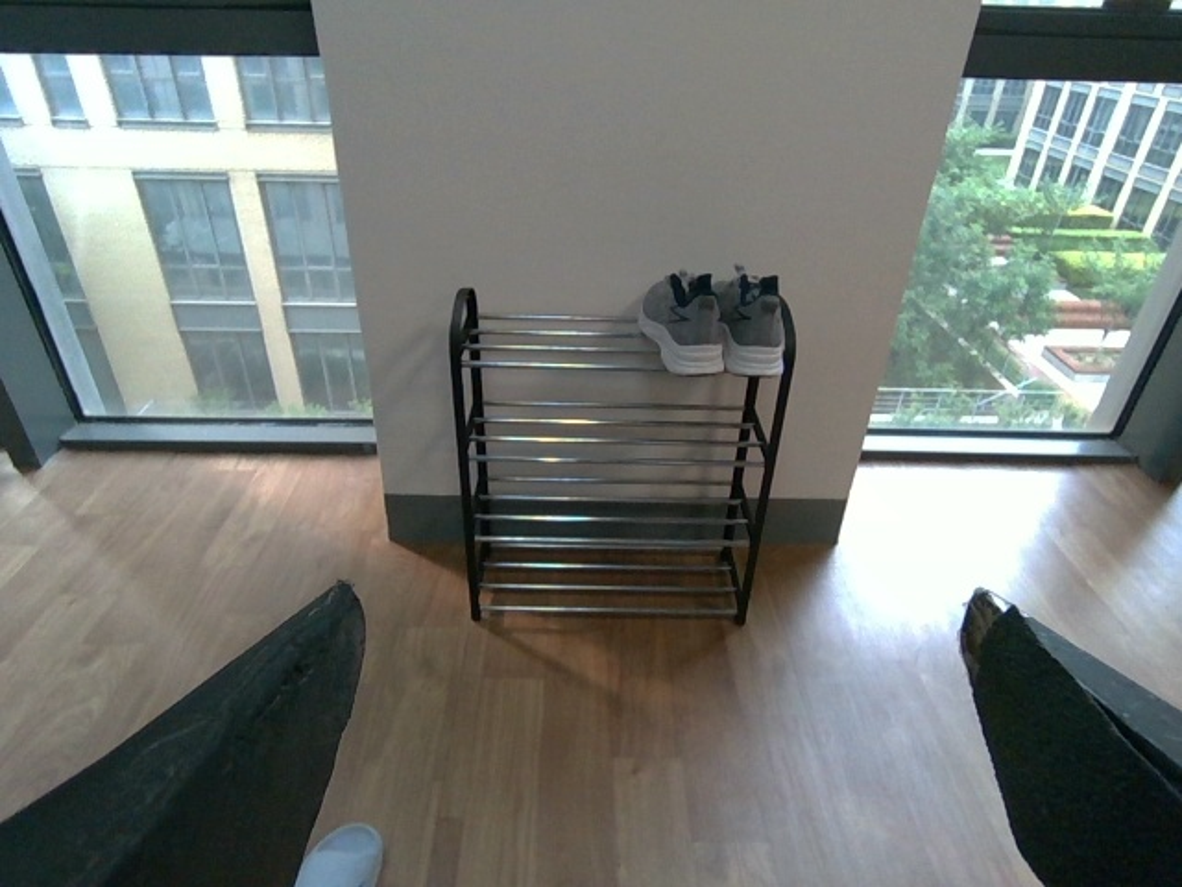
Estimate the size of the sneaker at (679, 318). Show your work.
Actual span ~ 14.8 cm
Edge pixels: (676, 274), (683, 374)
Span in the image = sqrt((683 - 676)**2 + (374 - 274)**2) = 100 px
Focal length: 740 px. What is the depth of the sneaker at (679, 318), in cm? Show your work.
Distance from the camera = focal length * actual span / span in the image = 740 * 14.8 / 100 = 109.5 cm
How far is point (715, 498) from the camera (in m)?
1.36
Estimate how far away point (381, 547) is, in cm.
135.3
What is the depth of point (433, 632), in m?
1.17
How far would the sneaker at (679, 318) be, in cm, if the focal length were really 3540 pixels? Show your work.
Distance from the camera = focal length * actual span / span in the image = 3540 * 14.8 / 100 = 523.9 cm
